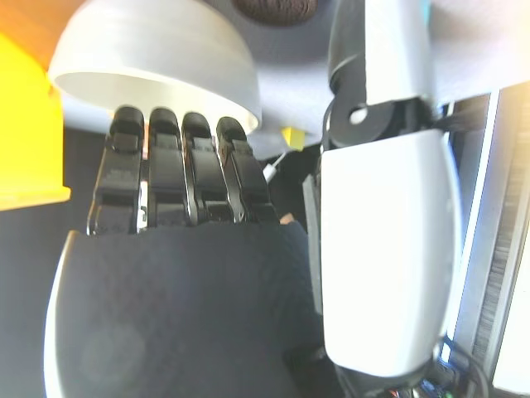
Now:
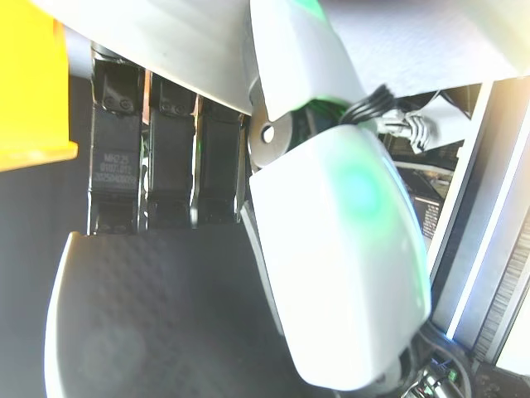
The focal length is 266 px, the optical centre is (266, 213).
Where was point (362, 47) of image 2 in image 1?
[312, 90]
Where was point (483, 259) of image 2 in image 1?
[465, 275]
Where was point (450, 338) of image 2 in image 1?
[445, 360]
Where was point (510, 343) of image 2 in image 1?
[503, 359]
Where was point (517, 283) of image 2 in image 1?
[499, 296]
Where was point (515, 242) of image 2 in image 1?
[492, 256]
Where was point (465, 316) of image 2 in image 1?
[457, 335]
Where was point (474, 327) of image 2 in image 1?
[466, 345]
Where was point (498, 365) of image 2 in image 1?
[494, 383]
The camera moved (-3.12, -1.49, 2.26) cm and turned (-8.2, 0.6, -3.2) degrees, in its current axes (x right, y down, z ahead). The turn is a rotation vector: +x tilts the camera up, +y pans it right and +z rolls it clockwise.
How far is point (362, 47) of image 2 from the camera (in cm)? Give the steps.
Match in image 1: (312, 90)
Lens distortion: small
With the camera's turn undone = (312, 90) rotated by (8.2, -0.6, 3.2) degrees = (321, 44)
Shift in x = 321 - 362 = -41 px
Pixels from centre = 321 - 266 = 55 px
Depth = (focal length · move right - pixels from centre · move ahead) / shift = (266 · (-3.12) - 55 · 2.26) / (-41) = (-829.92 - 124.3) / (-41) = -954.22 / (-41) = 23.3 cm
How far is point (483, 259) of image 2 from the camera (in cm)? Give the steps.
Match in image 1: (465, 275)
Lens distortion: too large to triangulate
Depth ≈ 39.6 cm
